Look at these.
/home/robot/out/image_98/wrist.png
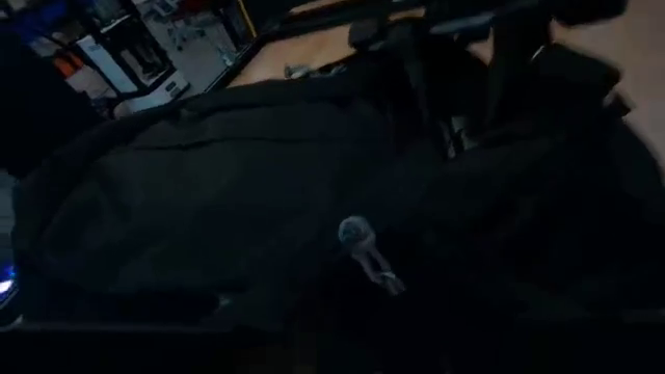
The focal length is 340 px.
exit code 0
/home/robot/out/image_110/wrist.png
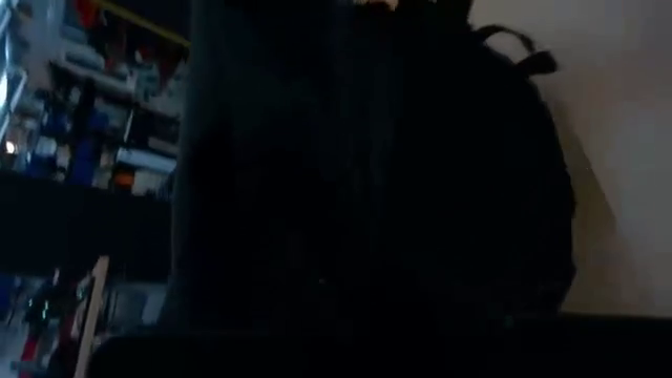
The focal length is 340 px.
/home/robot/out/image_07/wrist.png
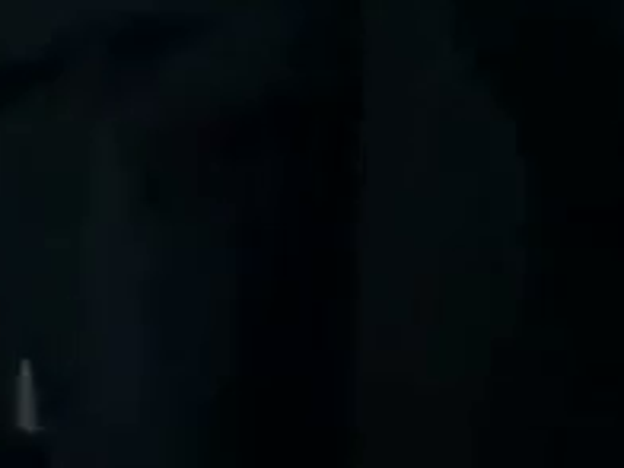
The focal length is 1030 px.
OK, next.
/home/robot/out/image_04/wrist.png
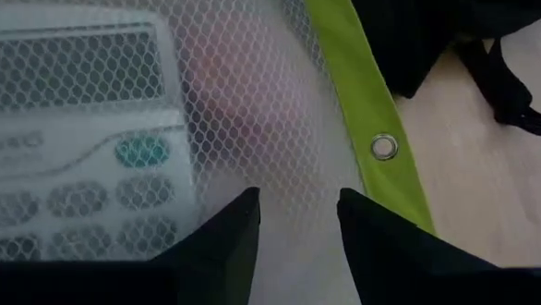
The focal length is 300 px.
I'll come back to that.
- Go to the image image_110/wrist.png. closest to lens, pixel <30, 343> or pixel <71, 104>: Pixel <30, 343>.
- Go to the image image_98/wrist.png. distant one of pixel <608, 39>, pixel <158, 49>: Pixel <158, 49>.
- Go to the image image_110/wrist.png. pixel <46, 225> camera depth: 8.8 ft.
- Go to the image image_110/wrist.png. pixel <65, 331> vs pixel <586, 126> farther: Pixel <65, 331>.
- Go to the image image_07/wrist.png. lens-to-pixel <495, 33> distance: 0.7 ft.
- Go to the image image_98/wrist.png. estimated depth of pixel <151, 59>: 11.1 ft.
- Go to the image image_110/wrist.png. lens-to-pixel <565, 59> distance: 0.7 ft.
